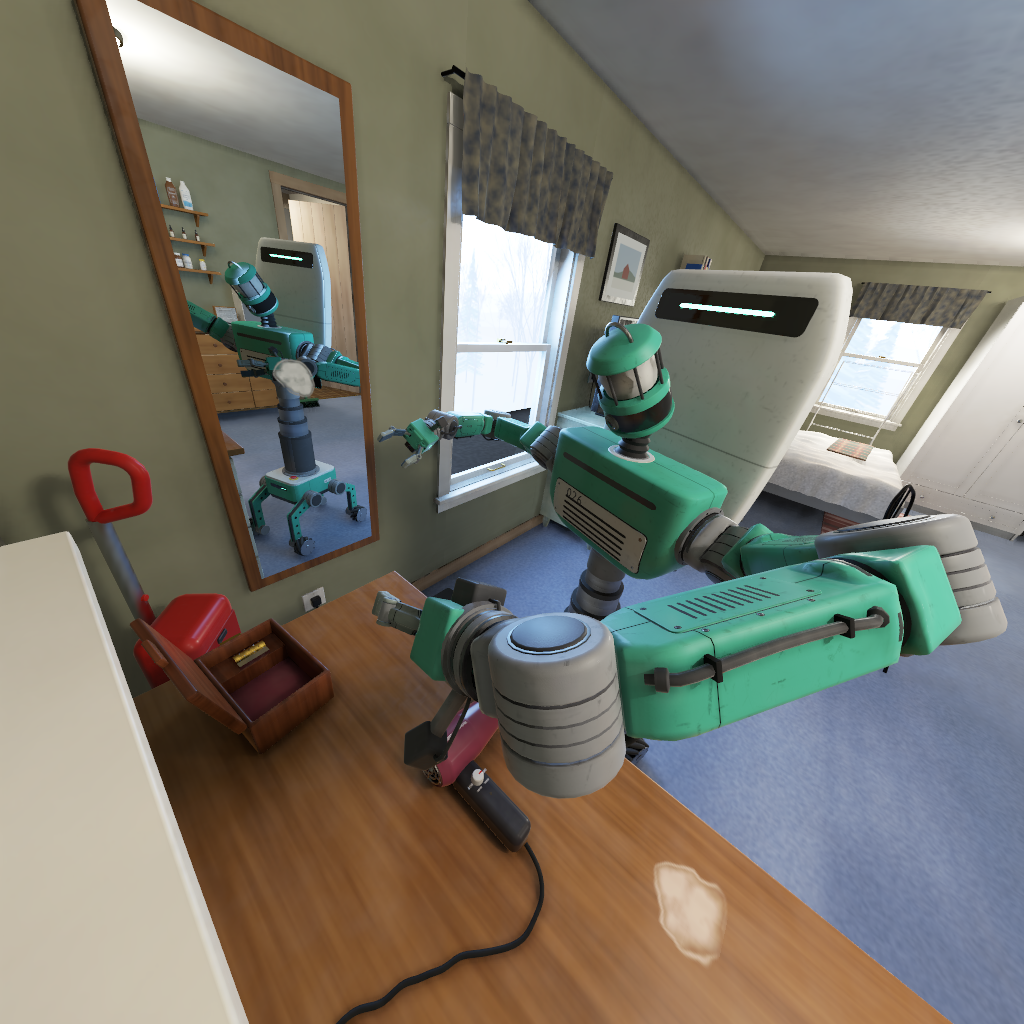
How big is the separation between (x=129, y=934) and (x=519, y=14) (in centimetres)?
206.0

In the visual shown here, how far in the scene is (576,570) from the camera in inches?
92.89

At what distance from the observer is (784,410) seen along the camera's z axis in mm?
685

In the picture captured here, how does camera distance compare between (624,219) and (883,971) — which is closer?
(883,971)

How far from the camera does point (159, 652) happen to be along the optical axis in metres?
0.498

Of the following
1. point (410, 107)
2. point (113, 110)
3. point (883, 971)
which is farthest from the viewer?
point (410, 107)

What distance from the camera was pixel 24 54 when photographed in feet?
2.046

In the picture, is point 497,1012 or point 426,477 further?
point 426,477

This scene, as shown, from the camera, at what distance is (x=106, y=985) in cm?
11.3

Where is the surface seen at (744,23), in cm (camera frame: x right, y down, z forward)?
(73.3, -154.0, 117.4)

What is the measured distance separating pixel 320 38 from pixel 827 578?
4.868 feet

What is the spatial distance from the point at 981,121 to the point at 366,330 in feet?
8.346

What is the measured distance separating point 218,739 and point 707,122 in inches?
113.46

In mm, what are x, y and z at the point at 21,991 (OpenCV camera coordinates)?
(-145, 142, 110)

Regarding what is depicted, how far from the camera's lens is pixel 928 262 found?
3773 millimetres

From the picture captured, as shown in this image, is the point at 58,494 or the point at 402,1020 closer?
the point at 402,1020

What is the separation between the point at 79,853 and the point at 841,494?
4.003m

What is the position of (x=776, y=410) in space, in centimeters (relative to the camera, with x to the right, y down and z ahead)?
(49.3, -18.9, 69.5)

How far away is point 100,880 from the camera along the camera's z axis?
5.17 inches

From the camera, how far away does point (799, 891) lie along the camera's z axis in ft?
3.691

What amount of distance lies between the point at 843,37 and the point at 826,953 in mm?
2267

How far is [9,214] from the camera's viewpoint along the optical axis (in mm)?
672

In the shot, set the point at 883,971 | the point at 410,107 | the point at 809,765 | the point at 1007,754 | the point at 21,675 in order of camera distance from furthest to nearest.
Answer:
1. the point at 1007,754
2. the point at 809,765
3. the point at 410,107
4. the point at 883,971
5. the point at 21,675
